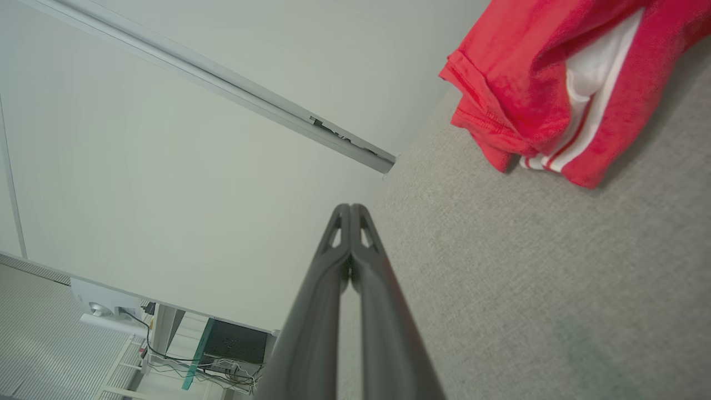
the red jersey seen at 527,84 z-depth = 15.2 centimeters.
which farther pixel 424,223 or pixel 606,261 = Pixel 424,223.
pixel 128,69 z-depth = 64.0 centimeters.
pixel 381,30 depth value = 59.2 centimeters.
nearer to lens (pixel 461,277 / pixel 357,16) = Pixel 461,277.
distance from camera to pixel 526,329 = 15.8 centimeters.
